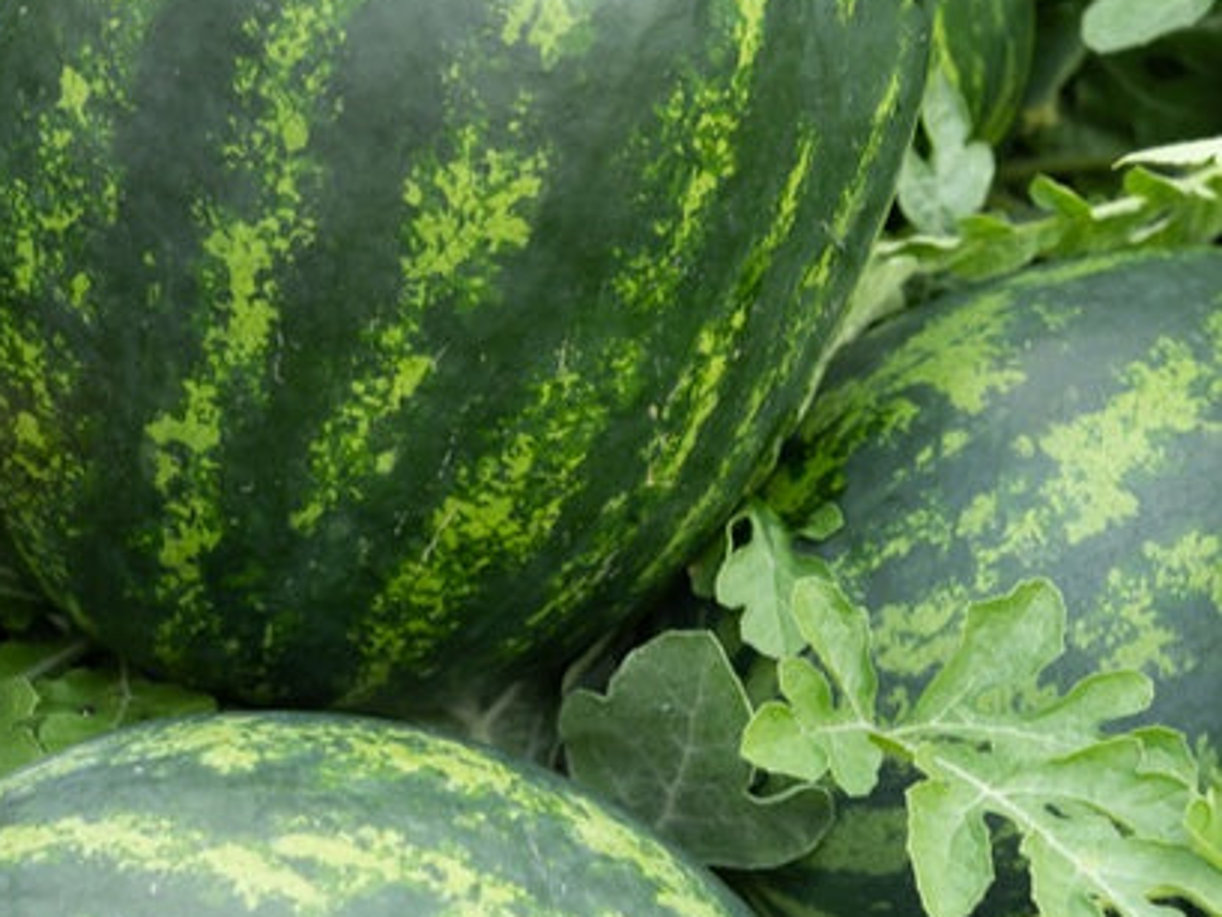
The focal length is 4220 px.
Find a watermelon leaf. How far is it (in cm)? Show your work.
Pixel: (688, 757)
Endpoints: (611, 682), (799, 855)
Span in pixels = √((799 - 611)² + (855 - 682)²) = 255 px
Real span ≈ 6.2 cm
Depth = focal length × real span / span in pixels = 4220 × 6.2 / 255 = 102.6 cm
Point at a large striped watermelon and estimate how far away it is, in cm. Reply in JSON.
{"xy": [404, 94], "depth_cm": 92.9}
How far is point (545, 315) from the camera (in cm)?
94.9
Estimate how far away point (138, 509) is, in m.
0.988
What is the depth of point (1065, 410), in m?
1.034
